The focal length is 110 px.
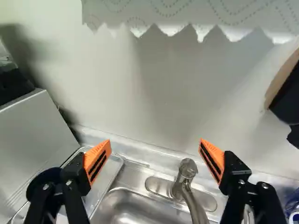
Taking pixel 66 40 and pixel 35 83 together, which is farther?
pixel 35 83

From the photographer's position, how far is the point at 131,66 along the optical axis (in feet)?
0.982

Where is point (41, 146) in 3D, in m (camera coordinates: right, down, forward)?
(-0.374, 0.100, 0.365)

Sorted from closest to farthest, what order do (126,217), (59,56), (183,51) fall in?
(183,51)
(59,56)
(126,217)

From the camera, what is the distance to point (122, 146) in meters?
0.497

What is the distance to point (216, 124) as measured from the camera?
1.078 ft

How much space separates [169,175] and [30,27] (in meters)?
0.691

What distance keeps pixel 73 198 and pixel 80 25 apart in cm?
37.0

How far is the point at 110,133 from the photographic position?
51.3 cm

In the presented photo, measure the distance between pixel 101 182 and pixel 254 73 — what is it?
22.88 inches

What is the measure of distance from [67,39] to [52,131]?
308 mm

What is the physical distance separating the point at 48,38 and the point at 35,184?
0.414 m

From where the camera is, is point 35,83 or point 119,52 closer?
point 119,52

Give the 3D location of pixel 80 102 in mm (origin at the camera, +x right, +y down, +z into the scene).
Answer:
(-294, -57, 446)

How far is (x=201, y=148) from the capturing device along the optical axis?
17.0 centimetres

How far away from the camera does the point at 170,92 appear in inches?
12.27

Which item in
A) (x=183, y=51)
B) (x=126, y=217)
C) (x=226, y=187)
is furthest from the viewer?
(x=126, y=217)

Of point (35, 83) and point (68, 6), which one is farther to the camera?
point (35, 83)

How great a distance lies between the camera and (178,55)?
0.252 metres

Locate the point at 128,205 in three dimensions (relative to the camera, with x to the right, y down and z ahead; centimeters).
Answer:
(-10.1, 36.5, 45.1)

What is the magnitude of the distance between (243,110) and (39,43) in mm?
634

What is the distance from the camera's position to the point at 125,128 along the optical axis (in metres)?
0.462

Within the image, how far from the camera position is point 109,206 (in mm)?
427
